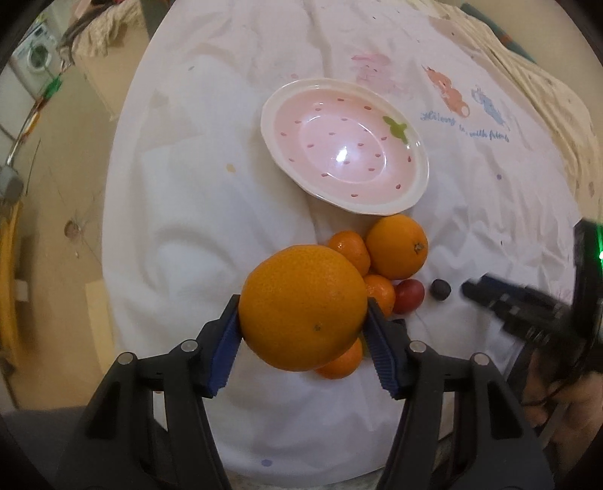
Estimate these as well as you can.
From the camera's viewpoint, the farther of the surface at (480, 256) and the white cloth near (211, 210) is the surface at (480, 256).
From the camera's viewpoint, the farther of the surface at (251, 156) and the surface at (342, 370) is the surface at (251, 156).
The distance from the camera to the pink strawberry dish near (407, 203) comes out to 21.3 cm.
